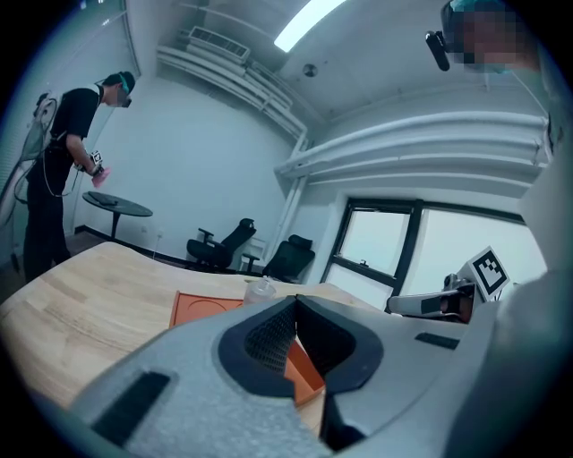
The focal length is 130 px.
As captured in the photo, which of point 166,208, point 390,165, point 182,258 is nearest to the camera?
point 390,165

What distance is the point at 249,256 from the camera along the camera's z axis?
4.706ft

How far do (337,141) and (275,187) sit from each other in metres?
1.348

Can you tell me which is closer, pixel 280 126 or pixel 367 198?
pixel 367 198

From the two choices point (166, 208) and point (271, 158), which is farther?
point (271, 158)

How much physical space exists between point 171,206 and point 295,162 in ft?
5.927

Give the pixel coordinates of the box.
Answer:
[201,309]

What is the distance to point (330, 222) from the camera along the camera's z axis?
1679 millimetres

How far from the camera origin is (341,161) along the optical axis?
1392 millimetres

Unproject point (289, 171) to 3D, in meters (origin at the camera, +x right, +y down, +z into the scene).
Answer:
(0.006, -0.962, 2.140)

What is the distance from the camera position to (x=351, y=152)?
48.59 inches

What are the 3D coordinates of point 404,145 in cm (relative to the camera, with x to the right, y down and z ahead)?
(95.9, -70.1, 81.6)

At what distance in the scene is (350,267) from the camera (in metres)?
1.534

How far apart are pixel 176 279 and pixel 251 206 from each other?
183.2cm

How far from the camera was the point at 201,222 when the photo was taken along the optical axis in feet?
5.690

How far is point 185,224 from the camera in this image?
1611 mm

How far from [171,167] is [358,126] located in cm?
267.7

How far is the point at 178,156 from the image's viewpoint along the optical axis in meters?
1.395
